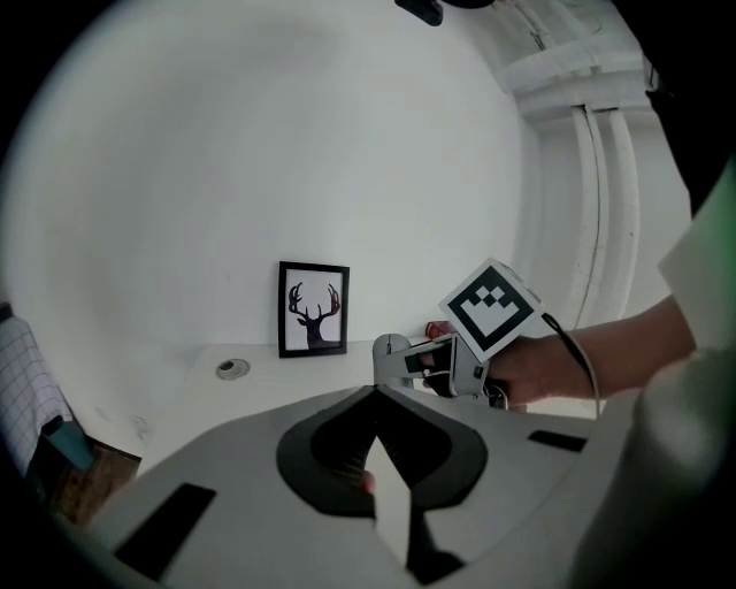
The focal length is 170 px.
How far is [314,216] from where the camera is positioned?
1.116ft

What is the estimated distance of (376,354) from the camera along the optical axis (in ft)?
0.795

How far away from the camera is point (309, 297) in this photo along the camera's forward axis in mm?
359

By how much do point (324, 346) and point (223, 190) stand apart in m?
0.396

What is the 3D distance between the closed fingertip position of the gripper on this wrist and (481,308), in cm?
9.6

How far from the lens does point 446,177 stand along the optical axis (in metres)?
0.429

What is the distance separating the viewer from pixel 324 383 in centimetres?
29.5

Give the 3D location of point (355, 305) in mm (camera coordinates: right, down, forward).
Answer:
(-37, 22, 431)

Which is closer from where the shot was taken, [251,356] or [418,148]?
[251,356]

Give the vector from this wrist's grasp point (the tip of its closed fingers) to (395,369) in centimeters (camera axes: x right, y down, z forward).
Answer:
(2.2, 3.6, 9.1)

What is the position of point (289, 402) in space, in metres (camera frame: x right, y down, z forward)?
(-0.131, 0.170, 0.239)

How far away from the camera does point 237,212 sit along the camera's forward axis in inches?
10.91

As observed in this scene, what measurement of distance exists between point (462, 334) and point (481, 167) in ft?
2.187

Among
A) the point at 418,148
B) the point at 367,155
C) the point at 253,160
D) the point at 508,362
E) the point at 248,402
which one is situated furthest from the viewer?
the point at 418,148

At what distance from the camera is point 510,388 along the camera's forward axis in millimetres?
130

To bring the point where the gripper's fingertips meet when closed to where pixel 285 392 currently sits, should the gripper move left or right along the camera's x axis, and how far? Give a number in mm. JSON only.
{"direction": "left", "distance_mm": 152}

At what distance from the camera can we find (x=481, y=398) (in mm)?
132

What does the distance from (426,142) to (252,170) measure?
44.3 centimetres

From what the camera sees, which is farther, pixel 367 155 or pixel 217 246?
pixel 367 155

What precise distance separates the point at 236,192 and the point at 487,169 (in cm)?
76.8

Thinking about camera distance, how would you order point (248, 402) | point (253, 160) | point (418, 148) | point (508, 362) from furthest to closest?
point (418, 148) > point (253, 160) > point (248, 402) > point (508, 362)

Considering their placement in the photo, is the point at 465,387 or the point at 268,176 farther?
the point at 268,176

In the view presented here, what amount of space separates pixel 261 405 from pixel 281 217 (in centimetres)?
34.6

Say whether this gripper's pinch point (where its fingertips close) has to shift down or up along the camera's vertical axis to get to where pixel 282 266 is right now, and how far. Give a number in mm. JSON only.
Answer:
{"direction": "up", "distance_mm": 115}

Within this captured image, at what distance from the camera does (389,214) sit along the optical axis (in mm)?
401

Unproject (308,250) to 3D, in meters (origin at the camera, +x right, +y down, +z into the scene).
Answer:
(-0.133, -0.100, 0.354)

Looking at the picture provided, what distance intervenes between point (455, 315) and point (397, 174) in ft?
1.308
